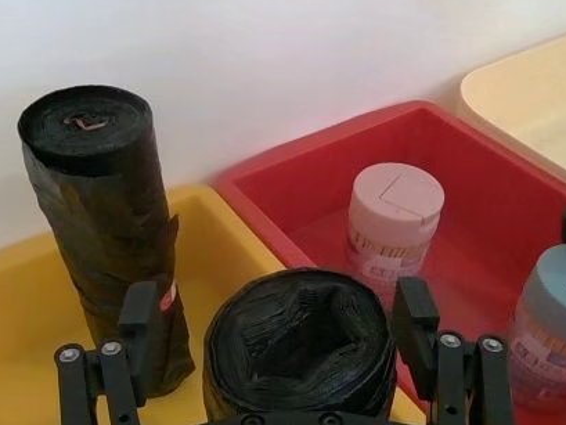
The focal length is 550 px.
The garbage bag at pixel [298, 348] from the spot at pixel [440, 308], distance?
(A) 11.7 centimetres (B) 24.9 centimetres
Answer: (B)
The spot at pixel [360, 222] from the spot at pixel [377, 234], distance?
(A) 11.6 centimetres (B) 1.2 centimetres (C) 5.4 centimetres (D) 2.6 centimetres
Answer: (B)
The spot at pixel [336, 377] from the spot at pixel [478, 154], distance?
(A) 272.8 centimetres (B) 61.8 centimetres (C) 129.9 centimetres (D) 29.4 centimetres
Answer: (D)
The spot at pixel [354, 170] from the spot at pixel [108, 79], distance?
(A) 19.8 centimetres (B) 4.4 centimetres (C) 9.3 centimetres
Answer: (A)
Of the garbage bag at pixel [298, 348] and the spot at pixel [354, 170], which is a longer way from the camera?
(A) the spot at pixel [354, 170] (B) the garbage bag at pixel [298, 348]
Answer: (A)
